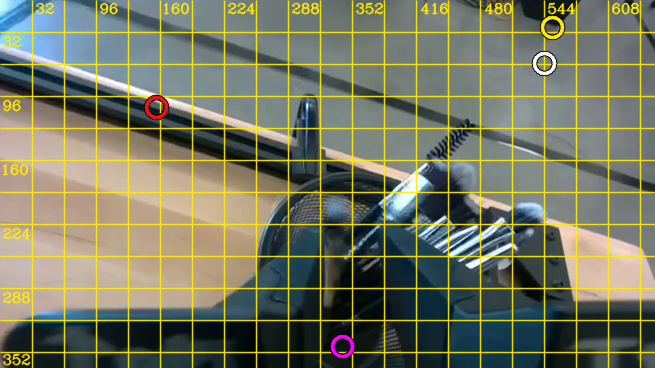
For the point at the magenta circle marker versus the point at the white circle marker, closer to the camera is the point at the magenta circle marker.
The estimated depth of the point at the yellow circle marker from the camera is 2.3 meters.
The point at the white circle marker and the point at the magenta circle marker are 2.5 meters apart.
